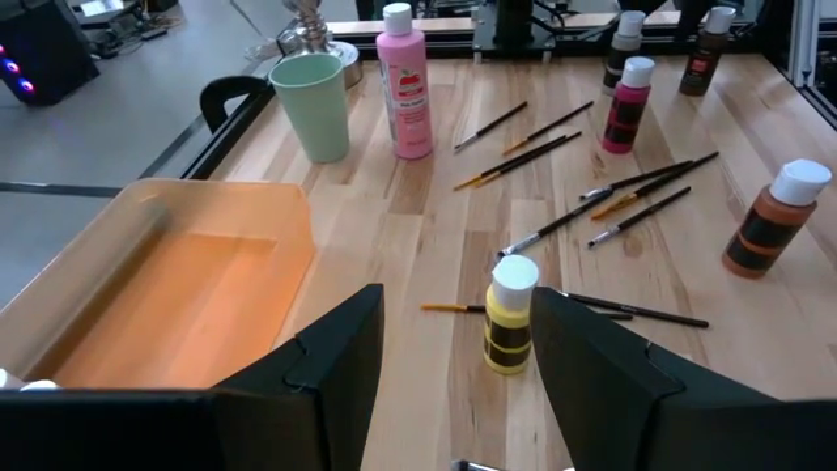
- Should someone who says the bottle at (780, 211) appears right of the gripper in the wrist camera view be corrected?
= no
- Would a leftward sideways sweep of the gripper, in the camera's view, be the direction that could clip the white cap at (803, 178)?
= no
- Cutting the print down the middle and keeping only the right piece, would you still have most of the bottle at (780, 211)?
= yes
